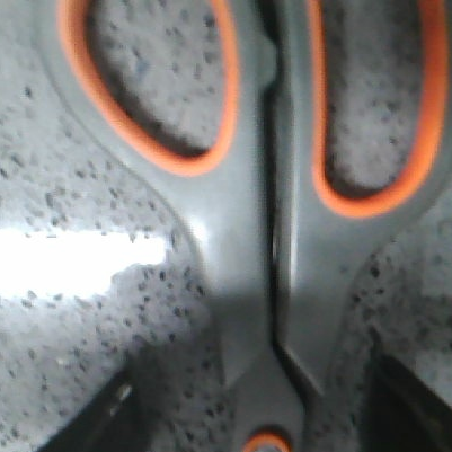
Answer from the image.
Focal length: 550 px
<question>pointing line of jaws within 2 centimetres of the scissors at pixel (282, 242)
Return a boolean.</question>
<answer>false</answer>
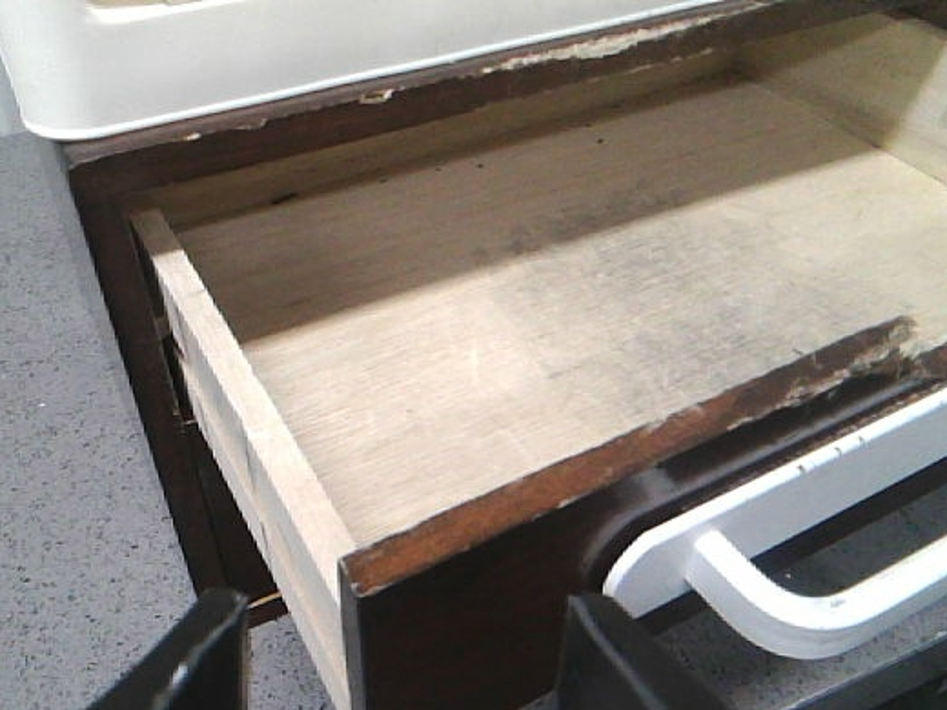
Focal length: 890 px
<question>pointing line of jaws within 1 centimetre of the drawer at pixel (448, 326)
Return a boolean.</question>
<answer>false</answer>
